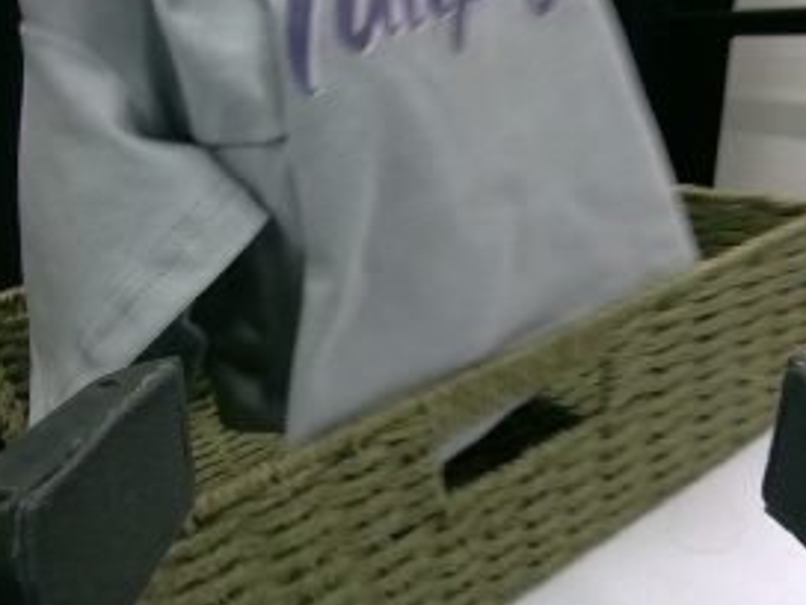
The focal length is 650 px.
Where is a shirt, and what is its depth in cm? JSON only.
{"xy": [416, 179], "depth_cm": 19.4}
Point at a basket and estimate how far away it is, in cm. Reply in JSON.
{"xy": [386, 508], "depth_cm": 21.6}
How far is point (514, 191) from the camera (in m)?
0.21
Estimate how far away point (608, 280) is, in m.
0.25
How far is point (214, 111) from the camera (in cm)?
17.8
